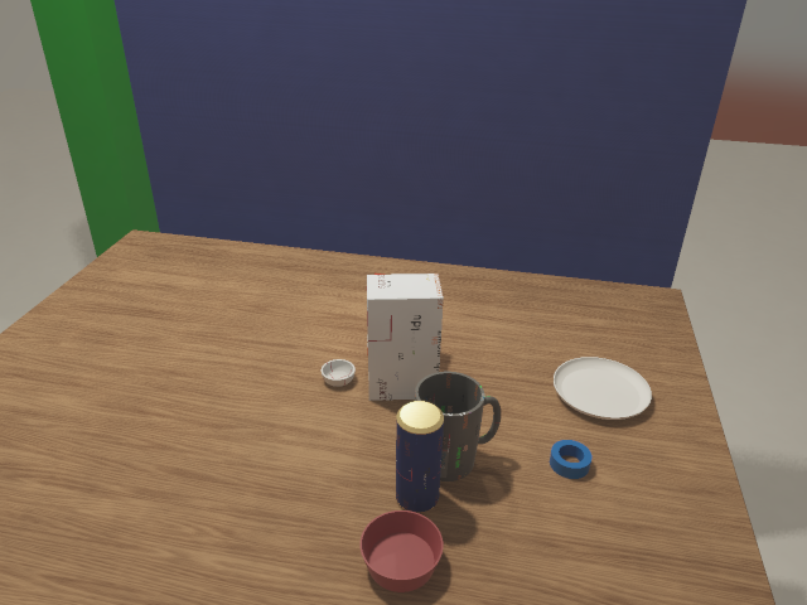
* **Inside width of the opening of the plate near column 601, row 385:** 13.7 centimetres
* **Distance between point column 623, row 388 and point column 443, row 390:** 30.9 centimetres
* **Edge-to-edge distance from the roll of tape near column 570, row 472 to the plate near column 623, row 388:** 6.6 centimetres
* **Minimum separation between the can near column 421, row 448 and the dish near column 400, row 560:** 2.3 centimetres
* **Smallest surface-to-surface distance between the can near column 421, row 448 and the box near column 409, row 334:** 15.7 centimetres
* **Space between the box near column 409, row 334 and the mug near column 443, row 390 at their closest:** 8.0 centimetres
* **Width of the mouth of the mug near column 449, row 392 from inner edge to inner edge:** 7.7 centimetres
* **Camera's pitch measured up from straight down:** 58 deg
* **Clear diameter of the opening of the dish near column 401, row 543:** 8.6 centimetres
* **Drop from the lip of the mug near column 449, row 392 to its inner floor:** 11.0 centimetres
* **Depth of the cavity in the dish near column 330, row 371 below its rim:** 1.6 centimetres
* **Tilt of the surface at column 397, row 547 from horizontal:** 0 deg
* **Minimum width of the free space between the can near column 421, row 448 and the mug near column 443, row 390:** 0.6 centimetres
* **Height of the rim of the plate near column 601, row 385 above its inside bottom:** 1.2 centimetres
